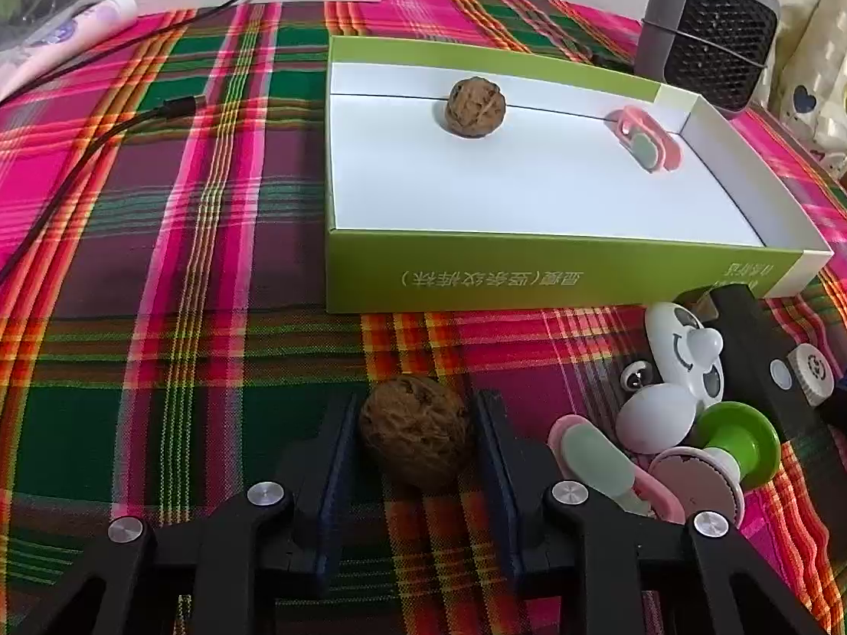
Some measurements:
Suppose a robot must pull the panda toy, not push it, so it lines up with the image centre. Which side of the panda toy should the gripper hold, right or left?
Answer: Left.
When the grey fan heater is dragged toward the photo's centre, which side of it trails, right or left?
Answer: Right.
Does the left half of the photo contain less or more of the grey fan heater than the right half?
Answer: Less.
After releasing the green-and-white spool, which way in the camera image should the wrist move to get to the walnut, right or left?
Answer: Left.
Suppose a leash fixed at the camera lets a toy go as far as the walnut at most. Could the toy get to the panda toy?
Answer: Yes.
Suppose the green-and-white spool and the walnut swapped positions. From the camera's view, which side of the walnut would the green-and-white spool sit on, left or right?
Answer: Left.
